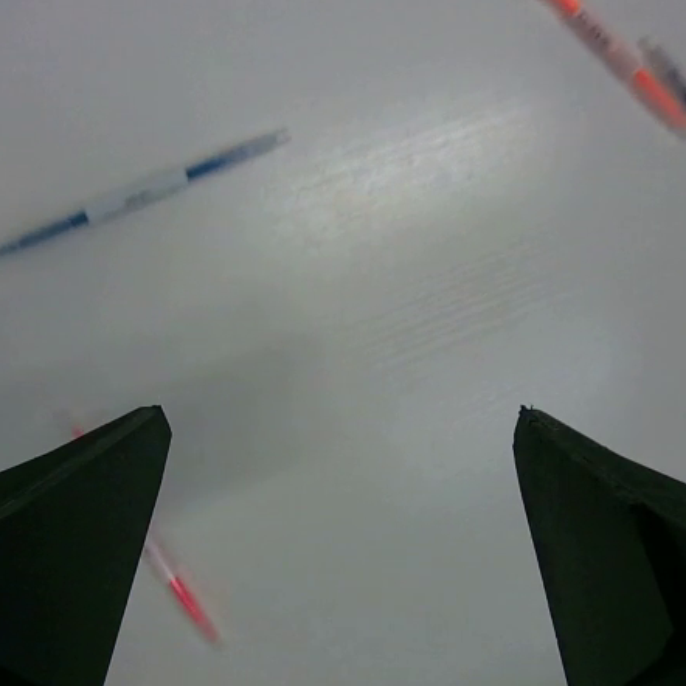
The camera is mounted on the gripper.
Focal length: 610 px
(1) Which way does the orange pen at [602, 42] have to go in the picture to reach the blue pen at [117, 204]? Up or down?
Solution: down
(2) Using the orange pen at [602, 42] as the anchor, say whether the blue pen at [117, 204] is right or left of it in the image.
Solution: left
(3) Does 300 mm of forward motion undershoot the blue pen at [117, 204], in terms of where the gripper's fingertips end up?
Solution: no
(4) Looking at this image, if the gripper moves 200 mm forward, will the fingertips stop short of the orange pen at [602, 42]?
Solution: yes
